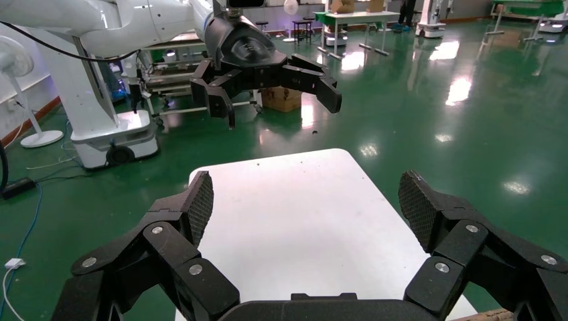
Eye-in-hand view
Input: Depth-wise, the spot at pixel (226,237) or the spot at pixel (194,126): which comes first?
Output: The spot at pixel (226,237), it seems.
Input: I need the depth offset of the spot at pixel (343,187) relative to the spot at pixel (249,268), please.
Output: 0.23 m more distance.
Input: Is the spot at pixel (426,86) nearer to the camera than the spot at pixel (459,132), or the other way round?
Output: The spot at pixel (459,132), I think.
